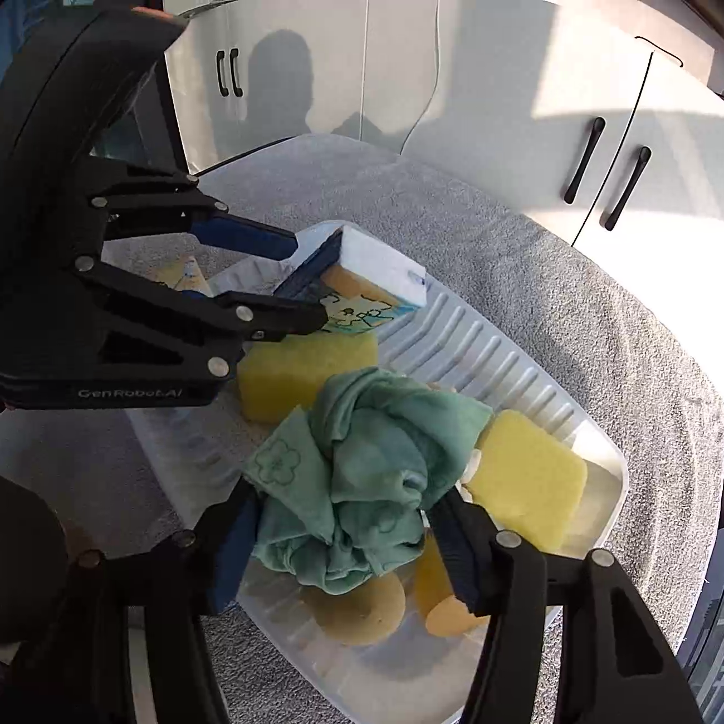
Turn this picture through a full turn: is the white tray seen at (204, 446) then on the right or left of it? left
If this photo were cut into a left photo and a right photo, which one, right or left, would the white tray seen at (204, 446) mostly be missing from? right
